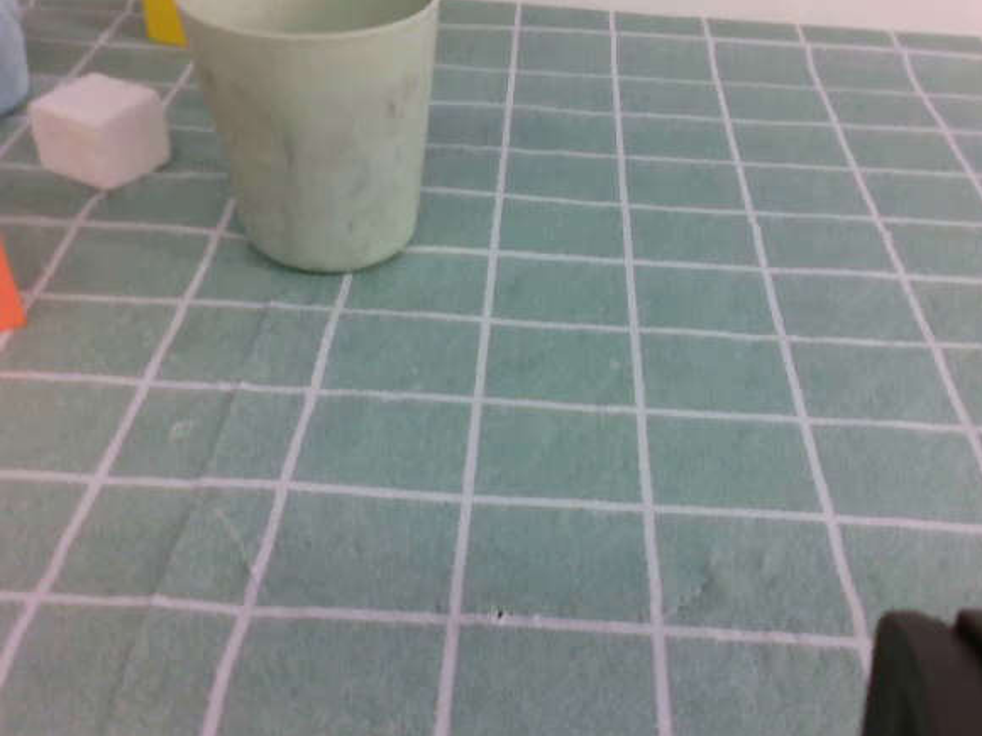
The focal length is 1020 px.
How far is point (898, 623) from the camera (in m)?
0.109
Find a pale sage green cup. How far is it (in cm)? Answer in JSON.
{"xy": [315, 119], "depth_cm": 30.7}
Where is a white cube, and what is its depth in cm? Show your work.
Location: (99, 127)
Edge pixels: (38, 150), (164, 111)
Size in pixels = √((164 − 38)² + (150 − 111)²) = 132 px
Actual size ≈ 4.9 cm
Depth = focal length × actual size / size in pixels = 1020 × 4.9 / 132 = 37.9 cm
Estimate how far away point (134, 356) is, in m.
0.316
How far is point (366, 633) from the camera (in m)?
0.243
